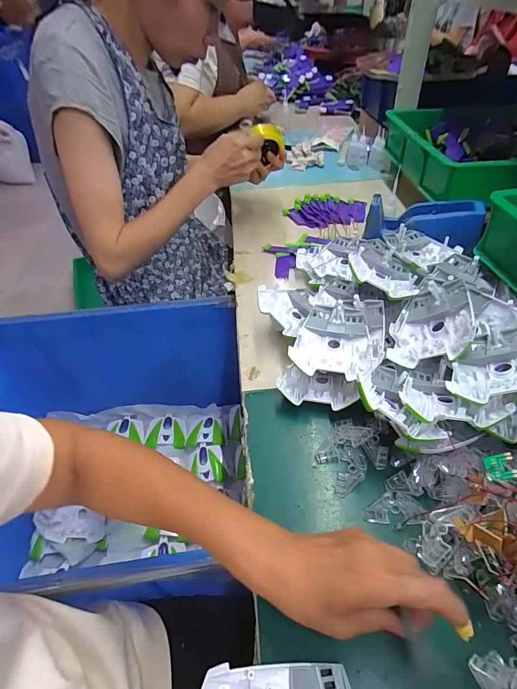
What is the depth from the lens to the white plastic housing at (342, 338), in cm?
44.5
